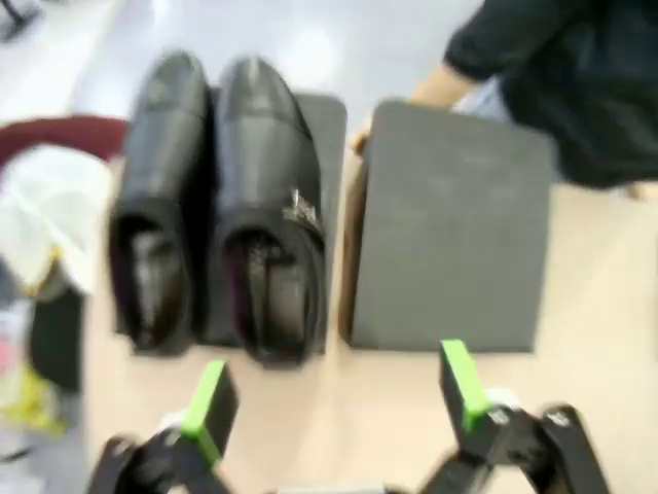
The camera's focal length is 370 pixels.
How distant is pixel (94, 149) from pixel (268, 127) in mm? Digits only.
489
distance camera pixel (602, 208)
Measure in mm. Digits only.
500
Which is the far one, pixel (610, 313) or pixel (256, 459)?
pixel (610, 313)
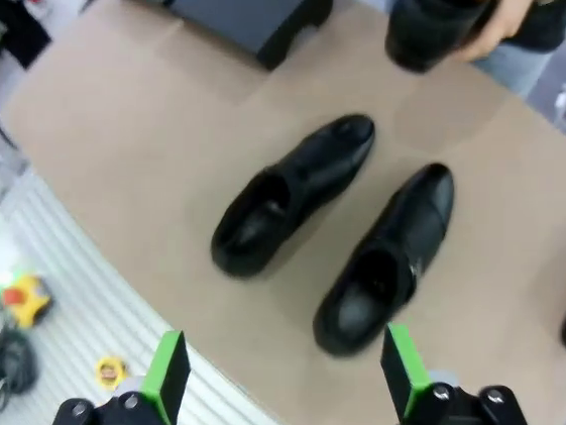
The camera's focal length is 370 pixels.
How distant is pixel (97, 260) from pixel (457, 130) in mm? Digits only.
670
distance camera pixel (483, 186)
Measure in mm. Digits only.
459
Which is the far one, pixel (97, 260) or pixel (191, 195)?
pixel (97, 260)
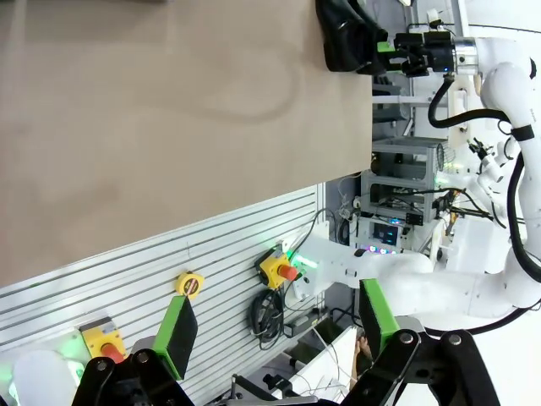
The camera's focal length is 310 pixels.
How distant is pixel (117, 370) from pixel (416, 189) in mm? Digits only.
2779
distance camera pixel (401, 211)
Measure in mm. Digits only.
2585
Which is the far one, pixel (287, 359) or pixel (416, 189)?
pixel (416, 189)
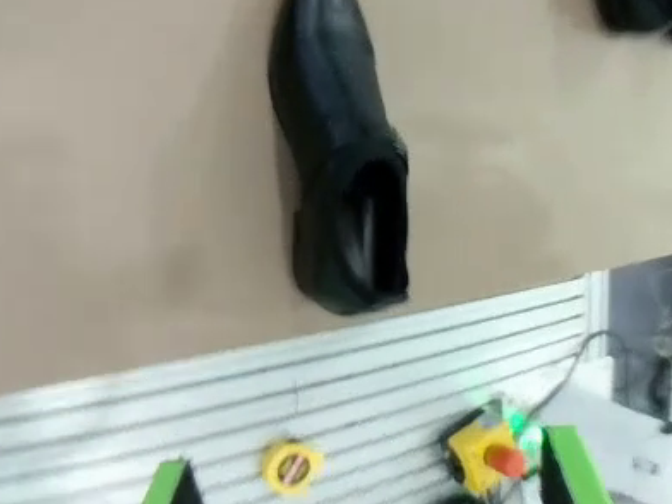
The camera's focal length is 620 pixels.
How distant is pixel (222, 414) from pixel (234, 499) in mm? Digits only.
105
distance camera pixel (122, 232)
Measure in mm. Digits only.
428
